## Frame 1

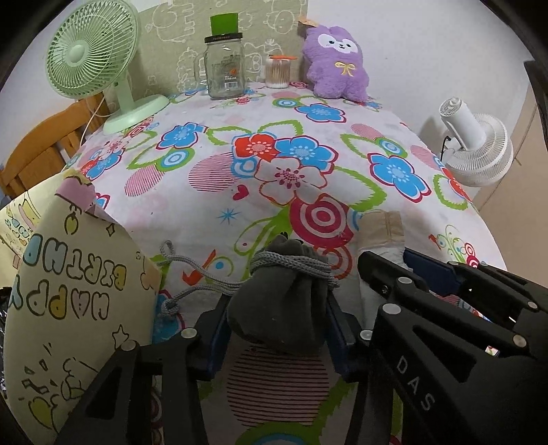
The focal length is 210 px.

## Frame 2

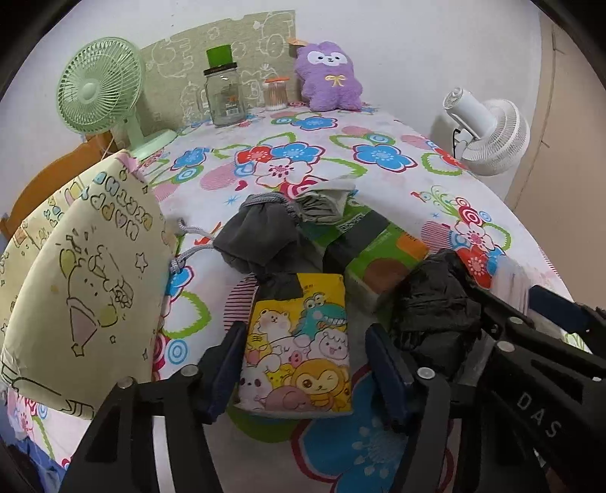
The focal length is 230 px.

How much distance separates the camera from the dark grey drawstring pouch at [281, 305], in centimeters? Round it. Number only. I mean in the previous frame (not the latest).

8

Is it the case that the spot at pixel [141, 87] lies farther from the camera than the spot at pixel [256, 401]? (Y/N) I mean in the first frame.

Y

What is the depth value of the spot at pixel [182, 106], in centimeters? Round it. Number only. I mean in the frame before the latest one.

33

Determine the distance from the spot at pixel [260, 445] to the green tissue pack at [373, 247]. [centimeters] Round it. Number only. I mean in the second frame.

13

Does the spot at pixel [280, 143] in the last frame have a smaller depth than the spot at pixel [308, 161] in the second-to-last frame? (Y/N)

N

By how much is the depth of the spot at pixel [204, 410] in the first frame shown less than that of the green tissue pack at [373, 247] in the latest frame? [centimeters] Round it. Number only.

5

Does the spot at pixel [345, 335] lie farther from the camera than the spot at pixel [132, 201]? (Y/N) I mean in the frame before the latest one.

N

